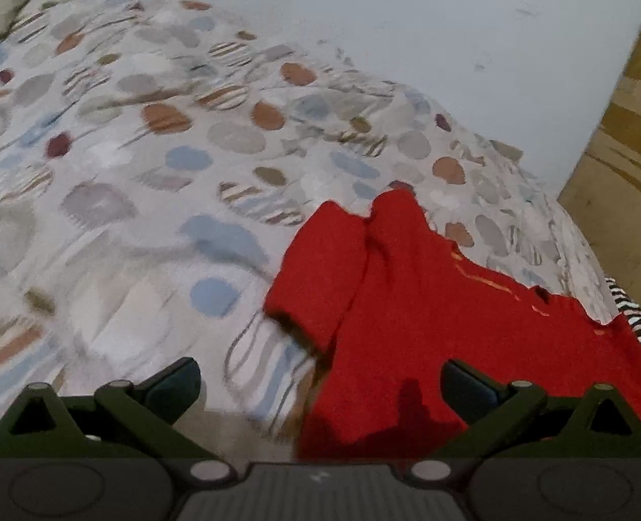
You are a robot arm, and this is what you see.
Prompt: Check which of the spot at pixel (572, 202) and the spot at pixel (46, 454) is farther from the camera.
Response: The spot at pixel (572, 202).

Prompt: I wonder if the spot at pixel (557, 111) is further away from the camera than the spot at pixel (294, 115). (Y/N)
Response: Y.

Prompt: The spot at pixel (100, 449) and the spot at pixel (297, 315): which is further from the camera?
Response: The spot at pixel (297, 315).

